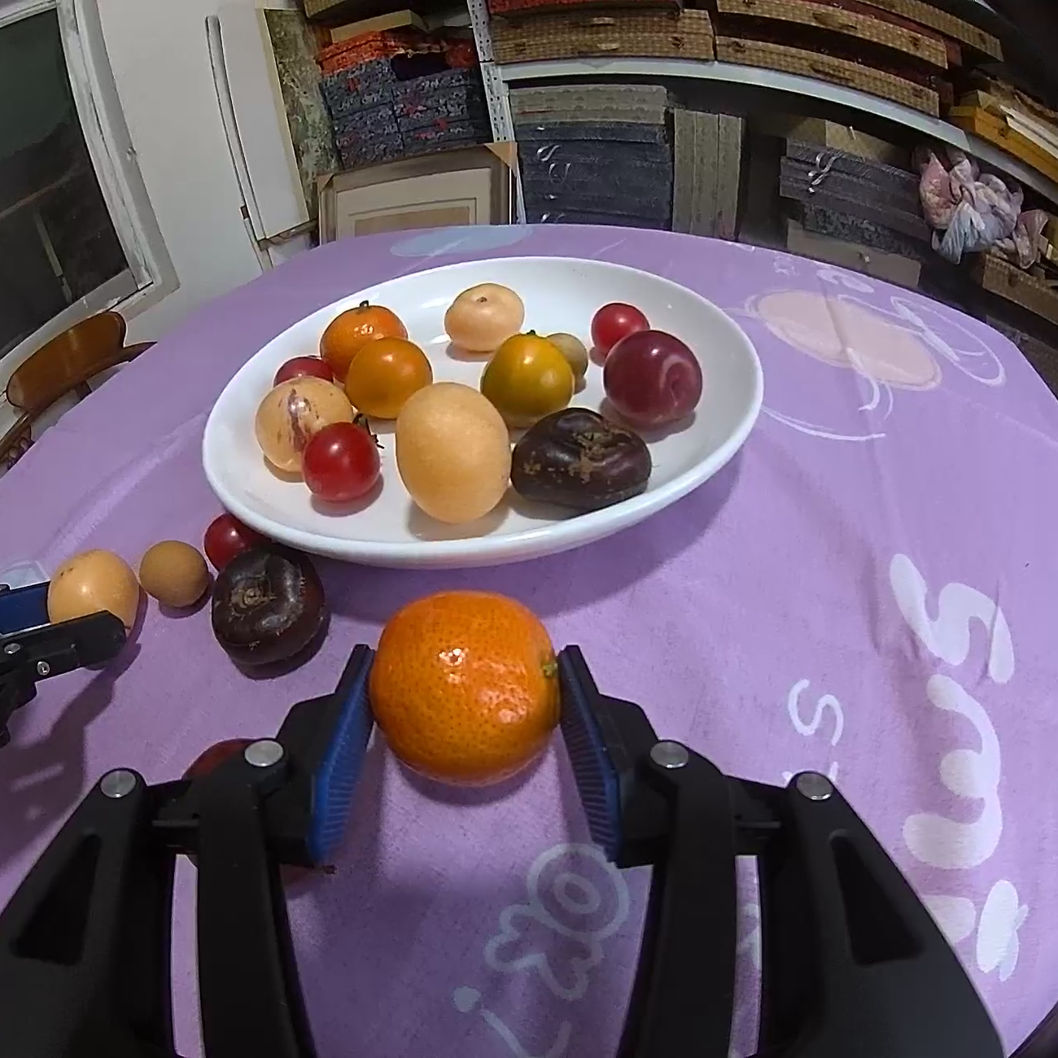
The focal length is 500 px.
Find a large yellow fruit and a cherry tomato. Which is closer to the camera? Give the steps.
Large yellow fruit: pixel (452, 439), depth ≈ 14.6 cm
Cherry tomato: pixel (339, 461), depth ≈ 17.7 cm
Depths: 14.6 < 17.7
Answer: large yellow fruit
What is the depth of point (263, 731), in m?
0.14
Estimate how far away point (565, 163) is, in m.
0.98
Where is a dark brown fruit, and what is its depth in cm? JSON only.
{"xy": [267, 604], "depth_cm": 15.0}
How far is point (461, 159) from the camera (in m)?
1.02
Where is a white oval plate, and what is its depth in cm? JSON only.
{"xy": [561, 291], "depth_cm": 28.2}
